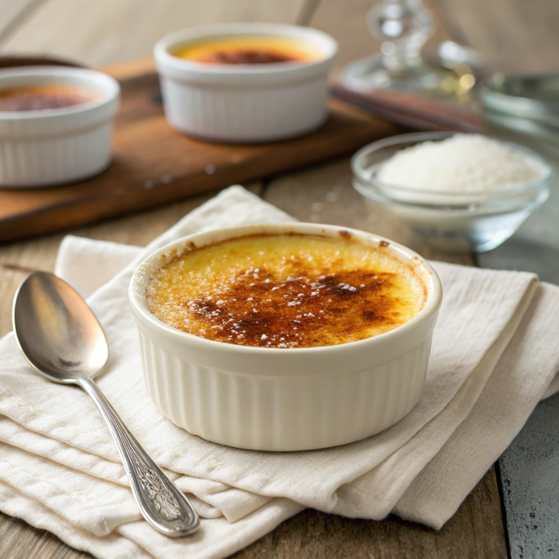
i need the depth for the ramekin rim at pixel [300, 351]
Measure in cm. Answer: Close to 32.1 cm.
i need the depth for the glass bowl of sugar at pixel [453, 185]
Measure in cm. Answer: Close to 47.5 cm.
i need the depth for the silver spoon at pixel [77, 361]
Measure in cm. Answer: Close to 37.7 cm.
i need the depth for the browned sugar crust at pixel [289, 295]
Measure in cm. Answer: Close to 36.9 cm.
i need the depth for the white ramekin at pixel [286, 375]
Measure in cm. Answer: Close to 32.4 cm.
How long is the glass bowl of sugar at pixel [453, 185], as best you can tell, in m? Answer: It's about 0.087 m long.
